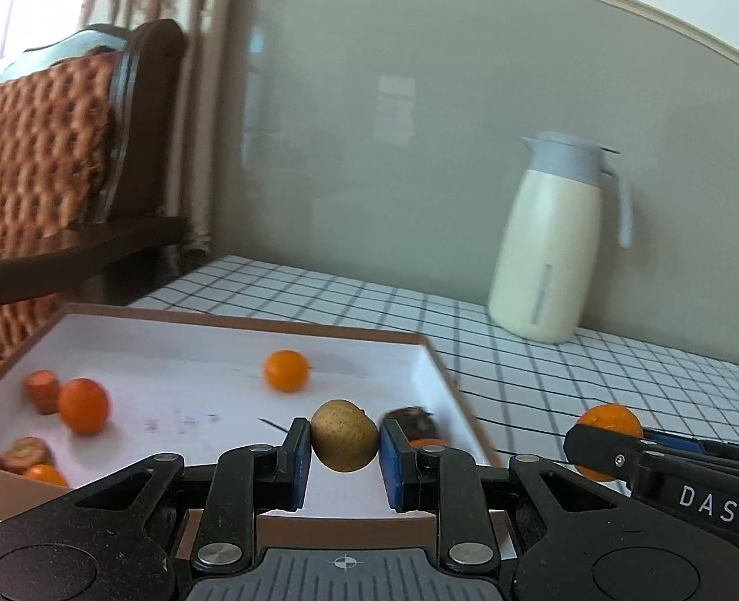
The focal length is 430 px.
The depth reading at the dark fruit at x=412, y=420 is 284 mm.
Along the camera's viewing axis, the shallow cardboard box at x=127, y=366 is 324 mm out.
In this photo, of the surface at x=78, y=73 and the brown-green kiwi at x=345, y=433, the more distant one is the surface at x=78, y=73.
